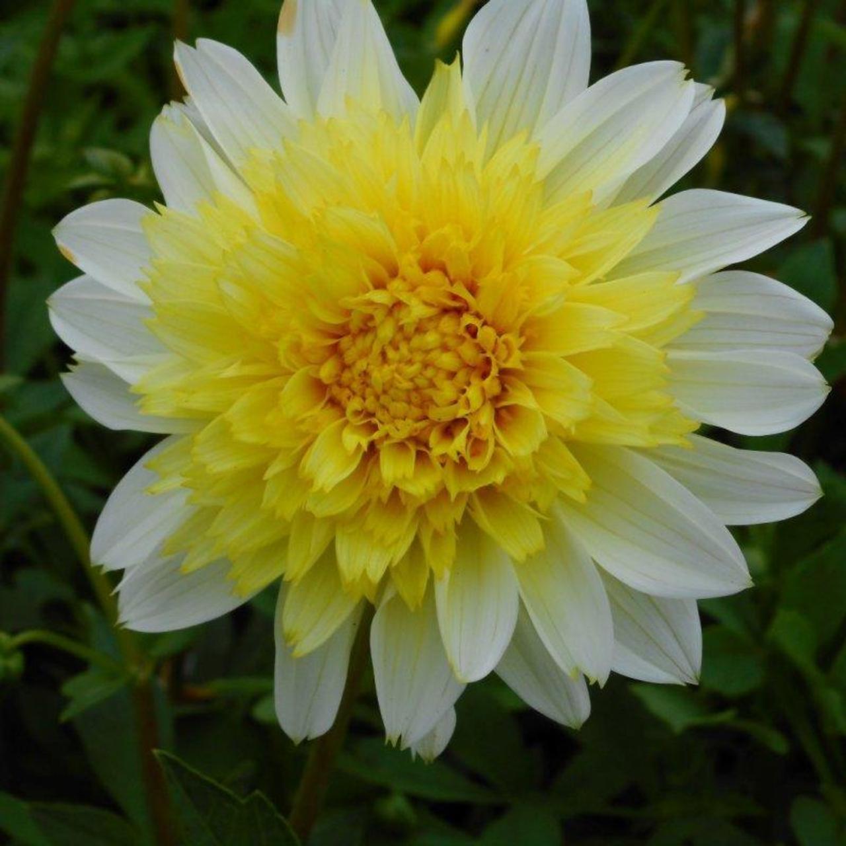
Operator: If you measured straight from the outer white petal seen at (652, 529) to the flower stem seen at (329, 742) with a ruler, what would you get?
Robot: Close to 53 mm.
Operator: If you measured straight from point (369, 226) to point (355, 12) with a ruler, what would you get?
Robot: Close to 31 mm.
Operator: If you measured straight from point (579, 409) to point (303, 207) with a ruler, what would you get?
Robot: Close to 42 mm.
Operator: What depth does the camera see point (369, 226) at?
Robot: 225 mm or so.
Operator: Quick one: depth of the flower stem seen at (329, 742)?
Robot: Looks like 245 mm.
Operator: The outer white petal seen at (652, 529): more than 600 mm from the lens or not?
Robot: no
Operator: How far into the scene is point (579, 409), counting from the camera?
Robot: Estimated at 219 mm.
